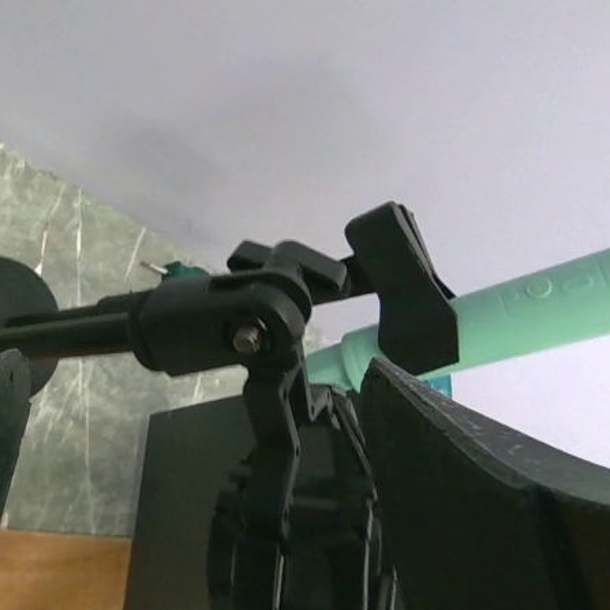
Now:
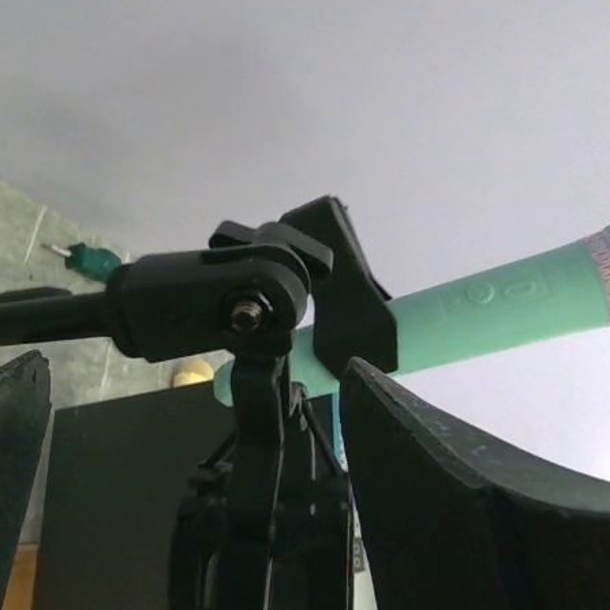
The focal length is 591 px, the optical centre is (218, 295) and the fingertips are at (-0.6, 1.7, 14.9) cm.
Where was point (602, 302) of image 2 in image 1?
out of view
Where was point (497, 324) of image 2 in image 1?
[557, 318]
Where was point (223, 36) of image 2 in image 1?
[302, 63]
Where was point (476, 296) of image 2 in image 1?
[535, 292]
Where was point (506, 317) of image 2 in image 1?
[566, 311]
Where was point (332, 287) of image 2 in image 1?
[396, 286]
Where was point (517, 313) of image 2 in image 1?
[577, 307]
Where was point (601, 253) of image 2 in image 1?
out of view
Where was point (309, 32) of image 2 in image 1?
[383, 54]
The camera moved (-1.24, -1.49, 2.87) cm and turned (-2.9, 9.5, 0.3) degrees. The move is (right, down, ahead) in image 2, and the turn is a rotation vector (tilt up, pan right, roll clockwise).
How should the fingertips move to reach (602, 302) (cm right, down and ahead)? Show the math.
Same point in image 1: out of view, so can't triangulate
Depth by eye ≈ 21.3 cm
Right of the camera ≈ 14.0 cm
Down from the camera ≈ 0.2 cm
From the fingertips = (right, down, depth) - fingertips = (14.0, 0.2, 21.3) - (-0.6, 1.7, 14.9) = (14.6, -1.5, 6.4) cm
Between the fingers? no
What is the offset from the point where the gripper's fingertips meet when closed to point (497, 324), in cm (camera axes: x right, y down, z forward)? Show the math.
Same point in image 1: (557, 318)
Lens distortion: small
Corrected for the turn = (557, 318) rotated by (2.9, -9.5, -0.3) degrees = (437, 286)
Parallax in x = 437 - 497 = -60 px
Pixels from centre = 437 - 218 = 219 px
Depth = (focal length · move right - pixels from centre · move ahead) / parallax = (591 · (-1.24) - 219 · 2.87) / (-60) = (-732.84 - 628.53) / (-60) = -1361.37 / (-60) = 22.7 cm
Right of the camera = (x - centre x) · depth / focal length = (497 - 218) · 22.7 / 591 = 10.7 cm
Down from the camera = (y - centre y) · depth / focal length = (324 - 295) · 22.7 / 591 = 1.1 cm
From the fingertips = (right, down, depth) - fingertips = (10.7, 1.1, 22.7) - (-0.6, 1.7, 14.9) = (11.3, -0.6, 7.8) cm
Between the fingers? no
